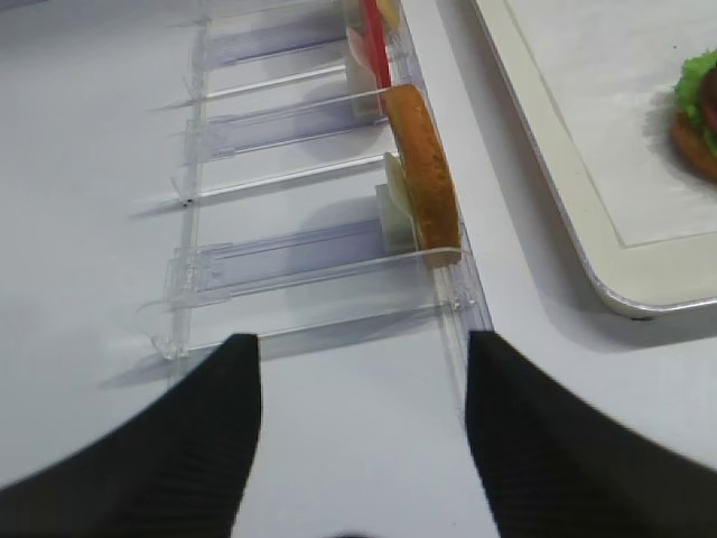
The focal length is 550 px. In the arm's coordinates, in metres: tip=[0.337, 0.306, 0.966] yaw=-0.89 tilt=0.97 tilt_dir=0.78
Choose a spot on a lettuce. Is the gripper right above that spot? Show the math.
Lettuce: at (696, 67)
Going straight down, the gripper lands at: (407, 497)
Gap right in the image: about 0.197 m
Gap up in the image: about 0.240 m
Image right, in the arm's axes = (cos(yaw), sin(yaw)) = (cos(-0.89), sin(-0.89)) = (0.629, -0.777)
Image up, in the arm's axes = (-sin(yaw), cos(yaw)) = (0.777, 0.629)
Move = gap right * image right + gap up * image up = 0.197 * (0.629, -0.777) + 0.240 * (0.777, 0.629) = (0.310, -0.002) m
Target = tip + move = (0.337, 0.306) + (0.310, -0.002) = (0.647, 0.304) m
Distance to move = sqrt(0.310^2 + (-0.002)^2) = 0.310 m
Lined up (within 0.02 m)? 0.310 >= 0.02, so no
